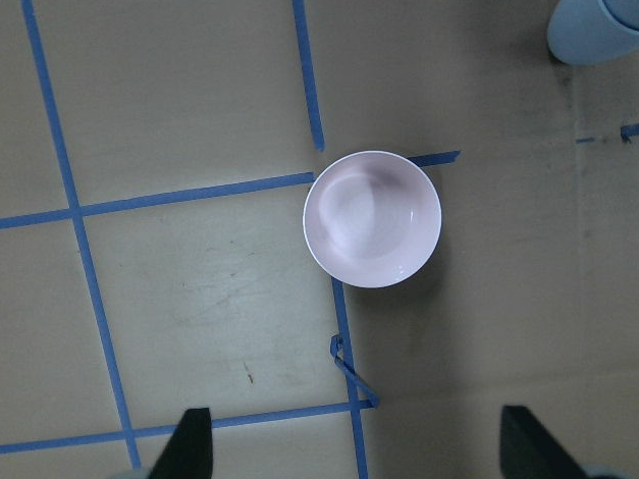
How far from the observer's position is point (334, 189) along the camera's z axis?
17.28 inches

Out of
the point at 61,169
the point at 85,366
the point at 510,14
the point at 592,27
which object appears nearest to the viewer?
the point at 592,27

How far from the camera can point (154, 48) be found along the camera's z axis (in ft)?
1.387

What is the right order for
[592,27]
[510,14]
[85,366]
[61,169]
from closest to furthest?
[592,27] → [510,14] → [61,169] → [85,366]

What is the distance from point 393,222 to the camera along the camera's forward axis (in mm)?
446

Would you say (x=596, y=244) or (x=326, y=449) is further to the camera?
(x=326, y=449)

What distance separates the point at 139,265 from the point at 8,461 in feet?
0.876

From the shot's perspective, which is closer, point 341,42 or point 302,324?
point 341,42

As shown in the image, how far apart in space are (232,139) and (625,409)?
0.480 meters

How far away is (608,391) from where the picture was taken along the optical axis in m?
0.478

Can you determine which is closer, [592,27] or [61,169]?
[592,27]

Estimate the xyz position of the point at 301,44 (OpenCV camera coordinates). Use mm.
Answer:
(-16, -174, 420)

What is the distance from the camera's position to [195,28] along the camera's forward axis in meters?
0.419

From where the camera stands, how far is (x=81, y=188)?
448 mm

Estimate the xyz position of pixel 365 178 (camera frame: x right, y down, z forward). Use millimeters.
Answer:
(43, -56, 437)

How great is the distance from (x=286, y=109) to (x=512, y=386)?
35.5 centimetres

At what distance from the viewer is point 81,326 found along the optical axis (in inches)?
18.64

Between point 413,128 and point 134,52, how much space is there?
261mm

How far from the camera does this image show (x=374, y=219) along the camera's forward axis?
0.447 meters

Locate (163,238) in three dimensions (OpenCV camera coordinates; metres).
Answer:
(-0.150, 0.000, 0.456)

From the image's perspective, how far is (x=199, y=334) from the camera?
474mm

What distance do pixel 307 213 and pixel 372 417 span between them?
0.229 m

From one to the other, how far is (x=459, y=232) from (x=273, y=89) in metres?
0.219
